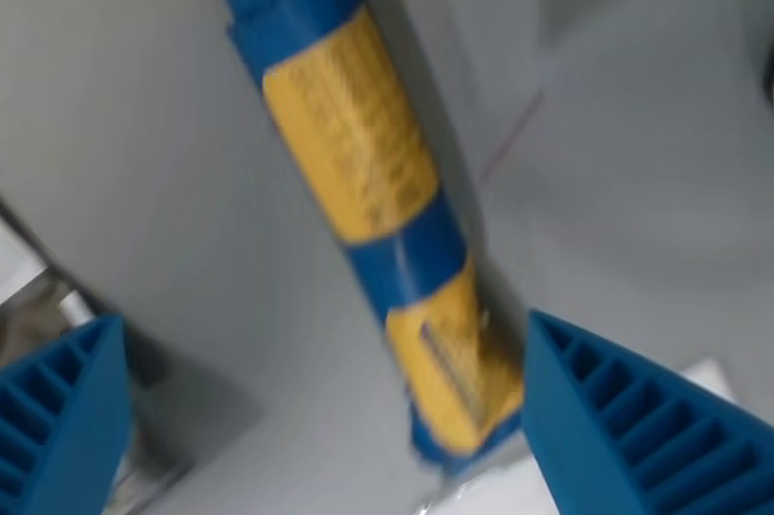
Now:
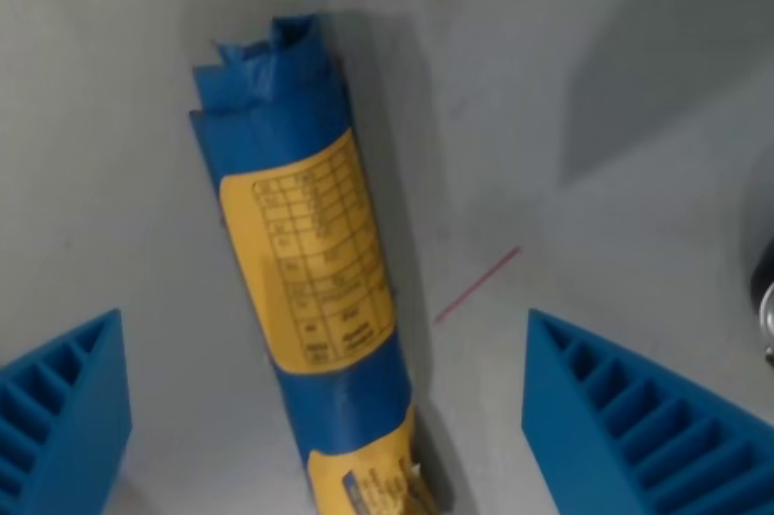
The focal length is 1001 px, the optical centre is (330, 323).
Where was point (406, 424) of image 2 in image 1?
[467, 275]
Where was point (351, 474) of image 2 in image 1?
[425, 326]
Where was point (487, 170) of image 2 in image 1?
[498, 28]
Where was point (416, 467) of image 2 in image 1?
[484, 316]
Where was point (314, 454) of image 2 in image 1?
[390, 314]
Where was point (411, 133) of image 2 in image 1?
[423, 9]
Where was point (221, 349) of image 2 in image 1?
[292, 244]
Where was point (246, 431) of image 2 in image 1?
[328, 316]
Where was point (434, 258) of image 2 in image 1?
[466, 121]
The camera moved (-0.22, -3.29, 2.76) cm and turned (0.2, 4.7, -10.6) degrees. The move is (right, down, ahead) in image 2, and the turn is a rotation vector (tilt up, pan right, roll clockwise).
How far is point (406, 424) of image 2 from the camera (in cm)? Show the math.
Same point in image 1: (467, 275)
Lens distortion: small
With the camera's turn undone = (467, 275) rotated by (-0.2, -4.7, 10.6) degrees = (391, 297)
Parallax in y = 297 - 424 = -127 px
Pixels from centre = 297 - 323 = -26 px
Depth = (focal length * move down - pixels from centre * move ahead) / parallax = (1001 * (-3.29) - (-26) * 2.76) / (-127) = (-3293.29 - (-71.76)) / (-127) = -3221.53 / (-127) = 25.4 cm
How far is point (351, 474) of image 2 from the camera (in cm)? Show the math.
Same point in image 1: (425, 326)
Lens distortion: small
With the camera's turn undone = (425, 326) rotated by (-0.2, -4.7, 10.6) degrees = (341, 339)
Parallax in y = 339 - 474 = -135 px
Pixels from centre = 339 - 323 = 16 px
Depth = (focal length * move down - pixels from centre * move ahead) / parallax = (1001 * (-3.29) - 16 * 2.76) / (-135) = (-3293.29 - 44.16) / (-135) = -3337.45 / (-135) = 24.7 cm
